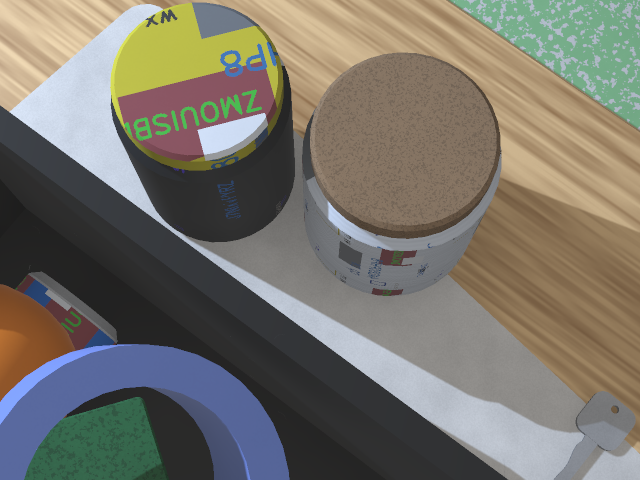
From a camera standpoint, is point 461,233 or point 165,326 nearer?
point 461,233

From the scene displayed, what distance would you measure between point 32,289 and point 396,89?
189 mm

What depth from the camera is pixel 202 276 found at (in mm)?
368

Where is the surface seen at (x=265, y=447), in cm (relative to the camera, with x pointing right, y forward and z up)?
(-1.9, 36.2, -7.1)

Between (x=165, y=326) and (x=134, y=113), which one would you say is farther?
(x=165, y=326)

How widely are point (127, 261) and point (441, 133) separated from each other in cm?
14.1

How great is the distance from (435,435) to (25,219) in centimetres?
28.2

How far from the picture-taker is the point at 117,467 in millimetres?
400

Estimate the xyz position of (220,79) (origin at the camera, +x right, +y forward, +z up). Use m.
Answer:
(-0.041, 0.442, 0.067)

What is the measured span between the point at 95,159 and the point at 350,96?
0.173m

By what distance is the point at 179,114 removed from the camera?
0.438m

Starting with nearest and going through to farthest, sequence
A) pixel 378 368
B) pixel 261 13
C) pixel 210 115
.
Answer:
pixel 210 115 < pixel 378 368 < pixel 261 13

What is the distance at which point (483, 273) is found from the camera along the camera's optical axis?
54.4 cm

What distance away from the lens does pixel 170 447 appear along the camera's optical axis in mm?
517

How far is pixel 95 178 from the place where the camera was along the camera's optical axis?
0.377 m

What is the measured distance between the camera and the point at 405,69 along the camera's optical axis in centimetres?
45.1

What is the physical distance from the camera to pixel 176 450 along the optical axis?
0.516 meters
